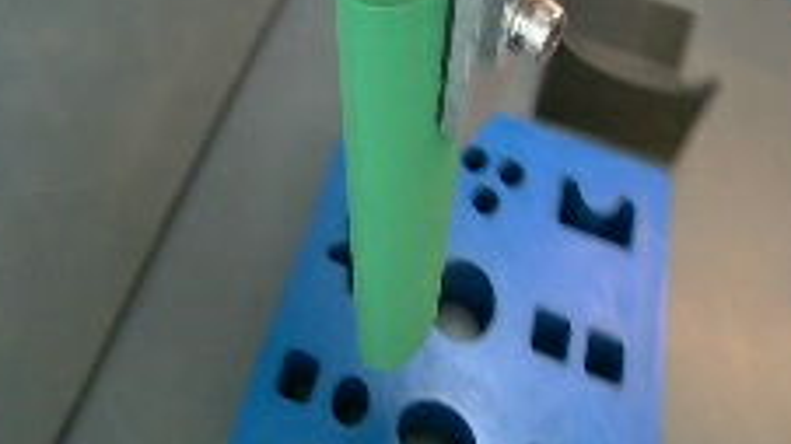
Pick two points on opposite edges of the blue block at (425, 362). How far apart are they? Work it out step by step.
Actual span ≈ 23.5 cm
Edge pixels: (260, 355), (659, 372)
Span in the image = sqrt((659 - 260)^2 + (372 - 355)^2) = 399 px
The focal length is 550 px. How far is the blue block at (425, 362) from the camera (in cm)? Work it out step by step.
Depth = focal length * actual span / span in the image = 550 * 23.5 / 399 = 32.4 cm
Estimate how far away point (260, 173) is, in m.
0.440
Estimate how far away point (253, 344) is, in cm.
37.9
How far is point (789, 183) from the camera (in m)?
0.437
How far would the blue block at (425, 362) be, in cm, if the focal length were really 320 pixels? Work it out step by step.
Depth = focal length * actual span / span in the image = 320 * 23.5 / 399 = 18.8 cm
